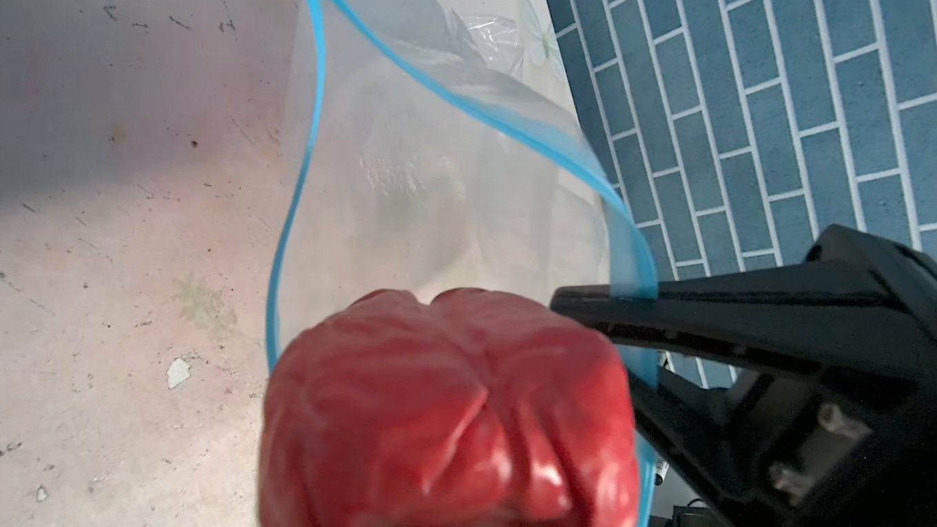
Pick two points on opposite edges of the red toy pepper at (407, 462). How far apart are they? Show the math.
True size ≈ 5.6 cm
Edges: (260, 462), (634, 462)
Size in the image = 634 − 260 = 374 px
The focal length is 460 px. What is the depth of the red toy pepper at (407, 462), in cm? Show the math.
Depth = focal length × true size / size in the image = 460 × 5.6 / 374 = 6.9 cm
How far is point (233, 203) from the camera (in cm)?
25.0
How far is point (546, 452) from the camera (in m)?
0.065
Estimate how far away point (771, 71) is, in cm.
53.6
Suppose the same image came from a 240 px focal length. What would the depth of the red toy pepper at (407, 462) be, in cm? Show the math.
Depth = focal length × true size / size in the image = 240 × 5.6 / 374 = 3.6 cm
